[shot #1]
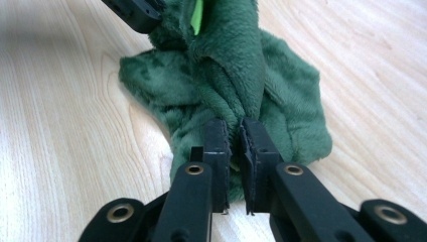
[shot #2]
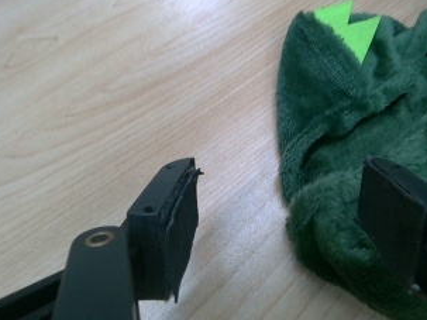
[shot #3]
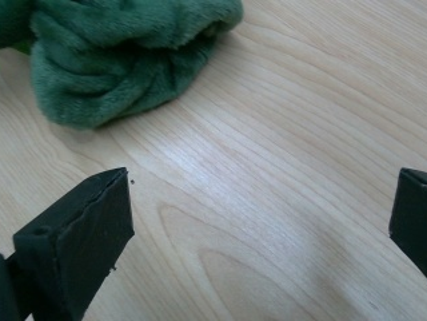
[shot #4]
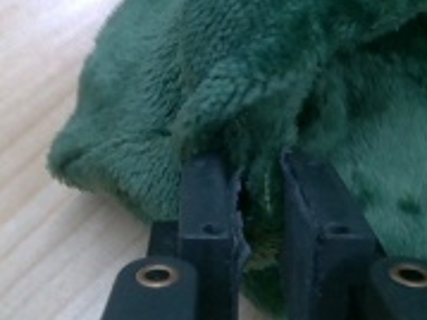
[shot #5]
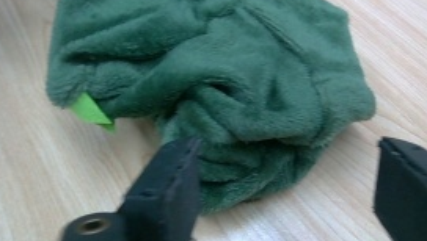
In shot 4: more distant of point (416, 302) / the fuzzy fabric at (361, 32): The fuzzy fabric at (361, 32)
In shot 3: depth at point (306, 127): 0.149 m
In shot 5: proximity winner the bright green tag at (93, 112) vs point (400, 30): The bright green tag at (93, 112)
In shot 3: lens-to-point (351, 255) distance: 0.122 m
